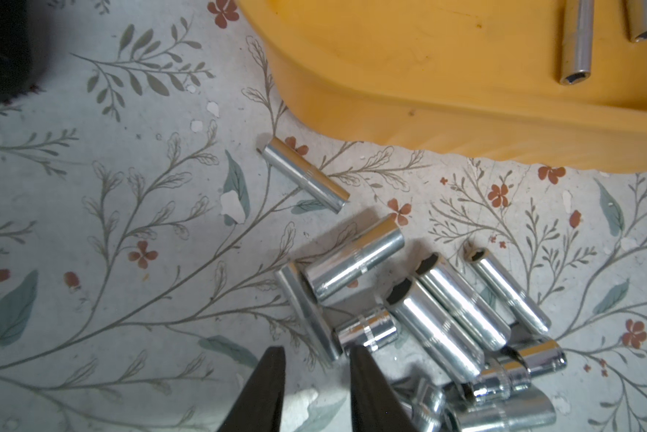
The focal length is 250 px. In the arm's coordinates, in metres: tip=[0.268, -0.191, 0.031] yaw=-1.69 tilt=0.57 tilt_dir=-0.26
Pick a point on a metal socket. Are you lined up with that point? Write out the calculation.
Metal socket: pixel (434, 325)
Spot straight below the gripper: (318, 336)
Offset right in the image: about 0.052 m
Offset up in the image: about 0.007 m
Image right, in the arm's axes = (cos(yaw), sin(yaw)) = (cos(-1.69), sin(-1.69)) = (-0.119, -0.993)
Image up, in the arm's axes = (-sin(yaw), cos(yaw)) = (0.993, -0.119)
Move = offset right * image right + offset up * image up = 0.052 * (-0.119, -0.993) + 0.007 * (0.993, -0.119) = (0.001, -0.052) m
New position = tip + move = (0.268, -0.191) + (0.001, -0.052) = (0.269, -0.243) m
Distance to move = sqrt(0.001^2 + (-0.052)^2) = 0.052 m
Lined up (within 0.02 m)? 0.052 >= 0.02, so no
